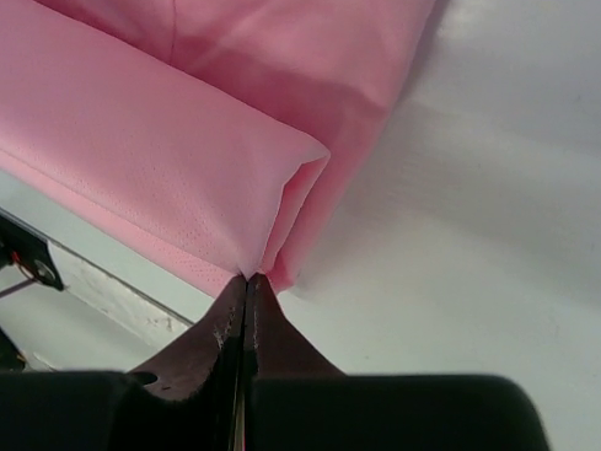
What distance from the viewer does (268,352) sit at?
87 mm

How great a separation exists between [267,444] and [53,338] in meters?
0.81

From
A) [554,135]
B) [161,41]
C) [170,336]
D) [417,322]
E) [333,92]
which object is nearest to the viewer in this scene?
[554,135]

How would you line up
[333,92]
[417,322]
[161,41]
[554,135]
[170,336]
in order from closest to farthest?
[554,135] → [333,92] → [161,41] → [417,322] → [170,336]

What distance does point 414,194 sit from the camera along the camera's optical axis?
199 millimetres

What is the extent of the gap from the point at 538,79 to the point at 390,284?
0.12 m

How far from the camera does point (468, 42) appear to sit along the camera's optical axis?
152 millimetres

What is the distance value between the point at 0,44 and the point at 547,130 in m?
0.19

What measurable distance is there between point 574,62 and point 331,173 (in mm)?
89

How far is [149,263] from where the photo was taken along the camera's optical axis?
37.0 cm

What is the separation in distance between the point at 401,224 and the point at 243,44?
9.9 cm

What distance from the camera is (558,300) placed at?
19.5cm

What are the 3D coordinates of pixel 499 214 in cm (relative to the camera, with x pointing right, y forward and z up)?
(7.3, 18.5, 0.4)

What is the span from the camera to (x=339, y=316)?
0.28 metres

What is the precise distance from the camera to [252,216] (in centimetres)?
14.3

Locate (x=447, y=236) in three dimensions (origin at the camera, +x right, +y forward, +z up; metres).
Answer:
(0.060, 0.203, -0.005)

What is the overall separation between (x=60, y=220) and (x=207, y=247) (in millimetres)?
328

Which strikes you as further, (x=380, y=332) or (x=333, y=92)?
(x=380, y=332)

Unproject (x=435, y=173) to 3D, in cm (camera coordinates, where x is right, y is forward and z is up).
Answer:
(5.1, 18.8, 2.0)

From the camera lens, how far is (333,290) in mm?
267

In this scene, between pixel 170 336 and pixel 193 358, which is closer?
pixel 193 358

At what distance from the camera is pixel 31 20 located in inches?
6.91

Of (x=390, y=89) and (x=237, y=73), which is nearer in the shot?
(x=390, y=89)
